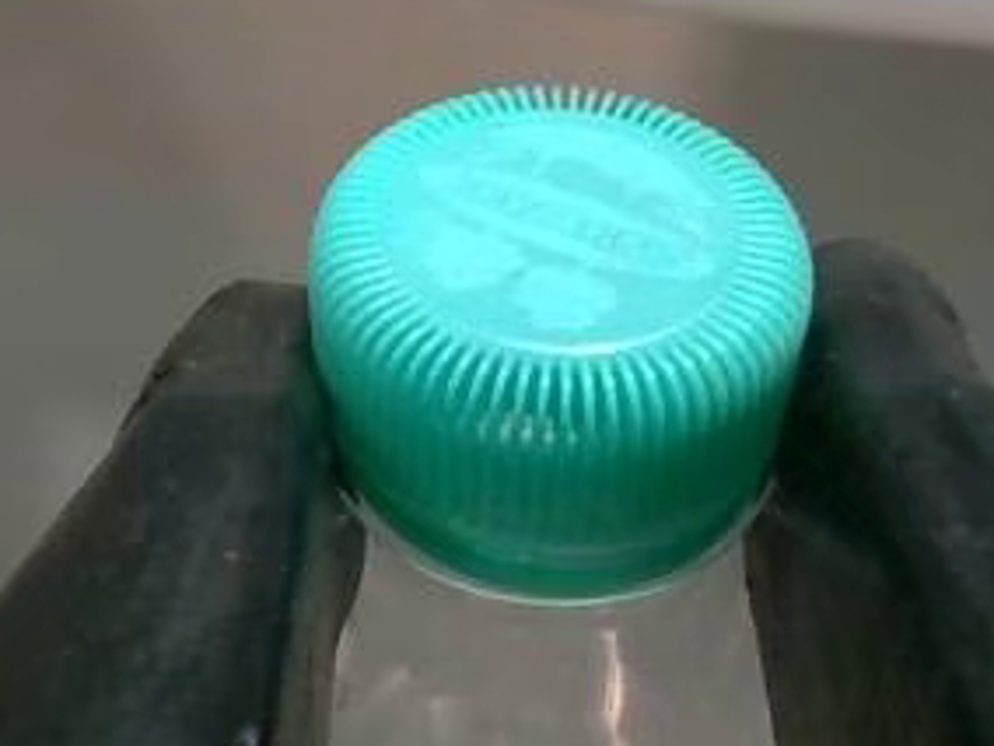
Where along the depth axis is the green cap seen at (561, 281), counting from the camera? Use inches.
3.2in

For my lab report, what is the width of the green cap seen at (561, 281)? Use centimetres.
2.8cm

